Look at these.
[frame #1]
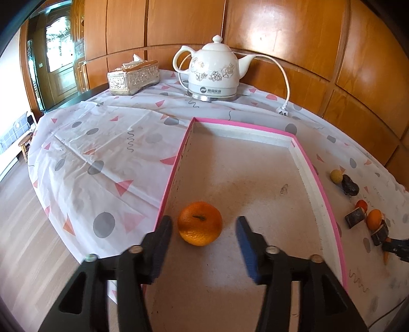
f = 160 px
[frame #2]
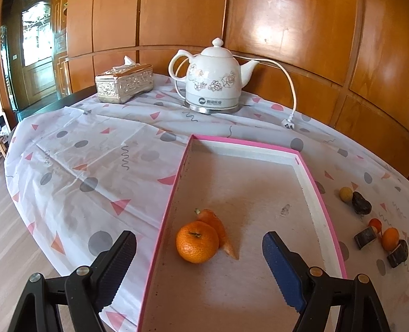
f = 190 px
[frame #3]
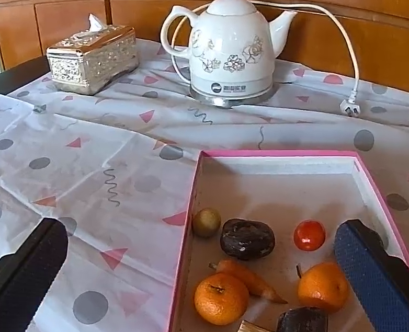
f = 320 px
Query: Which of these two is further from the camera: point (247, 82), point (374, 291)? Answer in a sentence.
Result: My answer is point (247, 82).
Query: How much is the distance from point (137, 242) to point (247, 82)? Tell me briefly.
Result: 319 mm
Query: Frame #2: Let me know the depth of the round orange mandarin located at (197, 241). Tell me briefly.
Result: Depth: 144 mm.
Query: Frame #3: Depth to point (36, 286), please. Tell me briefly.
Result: Somewhere near 83 mm.
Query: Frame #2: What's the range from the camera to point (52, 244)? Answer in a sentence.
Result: Its depth is about 164 mm.
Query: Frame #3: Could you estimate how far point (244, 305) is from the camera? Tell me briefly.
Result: About 211 mm from the camera.
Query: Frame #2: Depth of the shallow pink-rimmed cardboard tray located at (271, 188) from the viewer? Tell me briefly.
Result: Maybe 254 mm.
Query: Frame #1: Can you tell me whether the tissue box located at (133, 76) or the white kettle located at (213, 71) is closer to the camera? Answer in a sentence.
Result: The white kettle is nearer.
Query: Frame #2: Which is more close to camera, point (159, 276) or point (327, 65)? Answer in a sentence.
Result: That would be point (159, 276).
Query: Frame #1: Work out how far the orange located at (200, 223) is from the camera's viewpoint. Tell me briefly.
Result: 119 mm or so.
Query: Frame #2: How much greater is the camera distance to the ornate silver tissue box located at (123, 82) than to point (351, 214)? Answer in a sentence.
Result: The gap is 235 mm.
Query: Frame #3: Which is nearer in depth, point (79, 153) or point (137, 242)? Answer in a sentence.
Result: Point (137, 242) is the nearer one.
